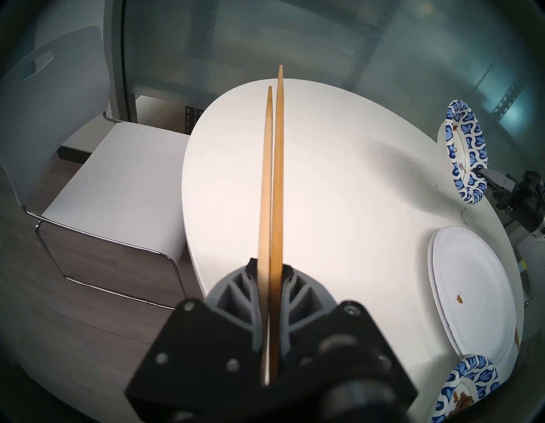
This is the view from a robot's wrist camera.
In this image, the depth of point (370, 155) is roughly 17.0 inches.
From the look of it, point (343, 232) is 10.8 inches from the camera.
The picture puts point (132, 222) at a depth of 19.0 inches.
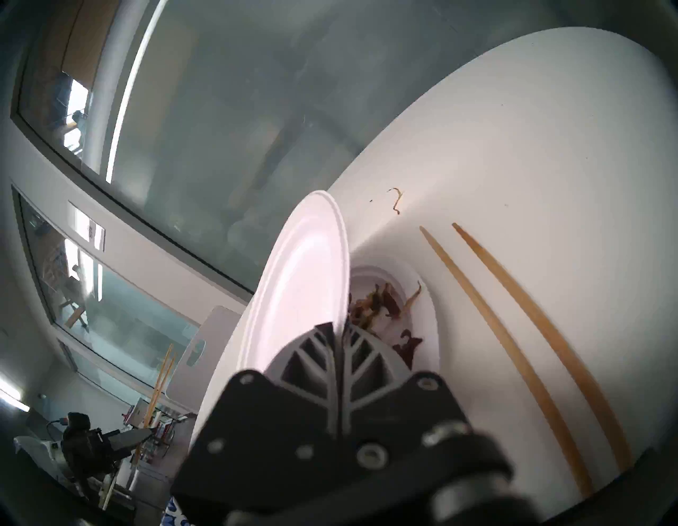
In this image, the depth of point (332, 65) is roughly 26.8 inches.
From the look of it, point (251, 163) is 36.1 inches from the camera.
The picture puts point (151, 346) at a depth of 88.7 inches.
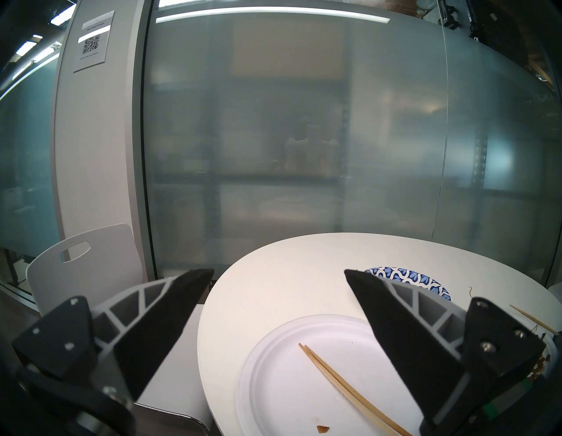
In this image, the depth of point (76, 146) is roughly 32.1 inches.
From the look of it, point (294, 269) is 22.1 inches from the camera.
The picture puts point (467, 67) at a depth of 30.0 inches.
